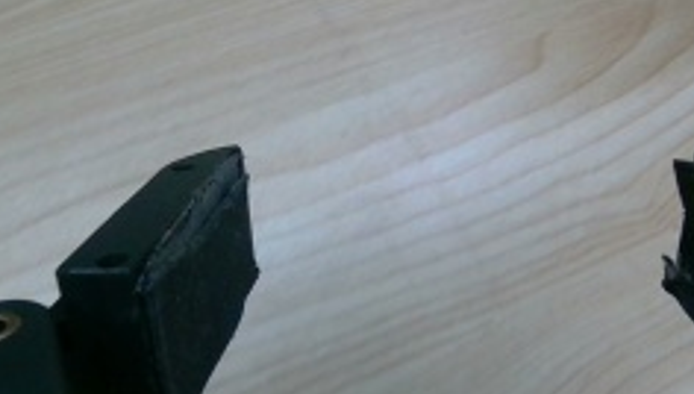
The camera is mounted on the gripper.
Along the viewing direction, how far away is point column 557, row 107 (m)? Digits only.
0.212
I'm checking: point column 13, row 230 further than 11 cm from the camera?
yep
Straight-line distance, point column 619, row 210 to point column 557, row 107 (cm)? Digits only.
4.2
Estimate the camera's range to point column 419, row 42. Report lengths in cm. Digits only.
22.5
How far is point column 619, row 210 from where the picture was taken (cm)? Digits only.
19.3
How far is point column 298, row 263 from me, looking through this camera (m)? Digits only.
0.185
